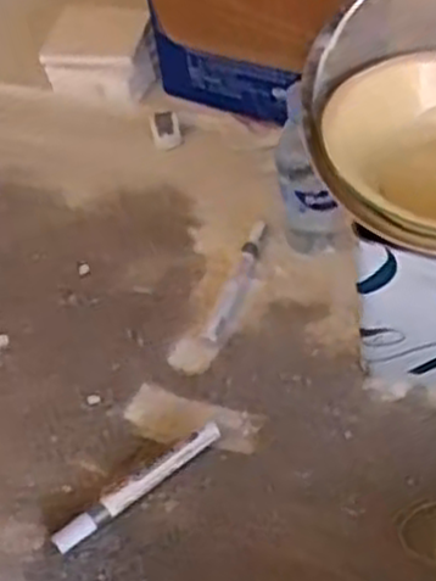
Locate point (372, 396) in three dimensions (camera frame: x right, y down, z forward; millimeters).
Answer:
(122, 84, 743)

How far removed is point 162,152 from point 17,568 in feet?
1.609

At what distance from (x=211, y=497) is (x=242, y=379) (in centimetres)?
11.5

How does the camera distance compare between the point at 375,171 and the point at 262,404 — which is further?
the point at 262,404

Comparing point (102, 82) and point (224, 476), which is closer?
point (224, 476)

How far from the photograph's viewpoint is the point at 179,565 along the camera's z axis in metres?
0.659

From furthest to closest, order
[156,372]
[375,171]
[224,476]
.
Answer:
[156,372] > [224,476] > [375,171]

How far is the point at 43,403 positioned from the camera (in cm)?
78.2

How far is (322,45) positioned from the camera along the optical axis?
0.663 m

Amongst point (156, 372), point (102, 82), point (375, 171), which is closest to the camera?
point (375, 171)

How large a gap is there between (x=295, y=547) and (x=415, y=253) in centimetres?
22.1

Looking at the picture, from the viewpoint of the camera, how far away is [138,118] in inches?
40.70

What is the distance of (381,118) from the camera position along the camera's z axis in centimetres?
65.5

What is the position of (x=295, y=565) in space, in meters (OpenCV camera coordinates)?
(0.053, 0.190, 0.647)

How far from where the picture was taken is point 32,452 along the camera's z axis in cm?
74.1

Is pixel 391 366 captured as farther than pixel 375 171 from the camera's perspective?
Yes

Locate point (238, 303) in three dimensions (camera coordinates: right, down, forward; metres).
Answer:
(0.018, 0.012, 0.819)

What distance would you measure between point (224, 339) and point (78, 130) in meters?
0.349

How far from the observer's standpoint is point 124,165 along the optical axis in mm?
1008

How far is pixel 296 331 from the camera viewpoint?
80.2 centimetres

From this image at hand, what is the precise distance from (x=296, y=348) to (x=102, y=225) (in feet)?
0.810

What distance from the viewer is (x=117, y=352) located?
798mm

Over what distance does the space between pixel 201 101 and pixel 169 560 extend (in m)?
0.538
